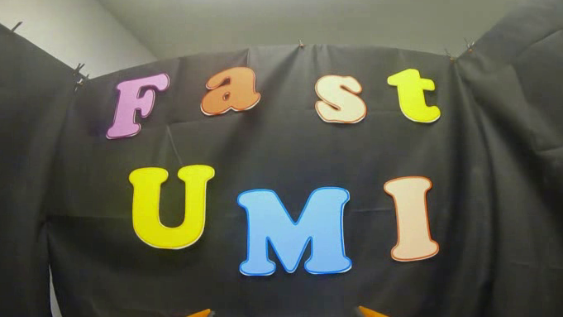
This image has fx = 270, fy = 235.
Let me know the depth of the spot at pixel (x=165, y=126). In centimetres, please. Approx. 103.5cm
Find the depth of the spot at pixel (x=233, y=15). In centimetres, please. Approx. 254.3cm
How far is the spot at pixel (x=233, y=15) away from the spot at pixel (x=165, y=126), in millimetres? Approx. 2240mm
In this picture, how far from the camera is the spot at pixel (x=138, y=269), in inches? Approx. 31.6in
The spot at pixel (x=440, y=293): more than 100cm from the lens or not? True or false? False
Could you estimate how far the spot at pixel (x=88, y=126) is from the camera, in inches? Approx. 43.7in
